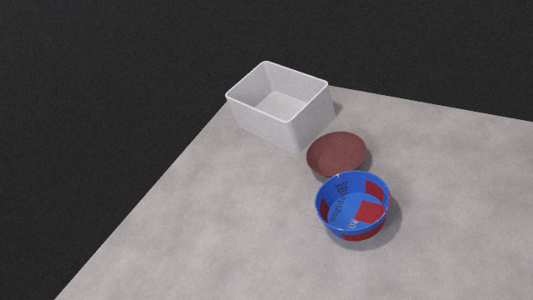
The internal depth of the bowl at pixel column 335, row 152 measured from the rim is 2 centimetres.
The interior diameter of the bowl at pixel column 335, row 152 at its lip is 8 centimetres.
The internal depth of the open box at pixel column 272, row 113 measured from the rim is 6 centimetres.
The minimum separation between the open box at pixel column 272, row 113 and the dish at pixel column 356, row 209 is 10 centimetres.
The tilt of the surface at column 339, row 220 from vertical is 90 degrees.
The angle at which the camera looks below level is 43 degrees.
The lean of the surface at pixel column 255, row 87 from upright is 0 degrees.
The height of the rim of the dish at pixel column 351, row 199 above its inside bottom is 3 centimetres.
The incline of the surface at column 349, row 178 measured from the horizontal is 76 degrees.
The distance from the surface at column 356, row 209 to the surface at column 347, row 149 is 11 centimetres.
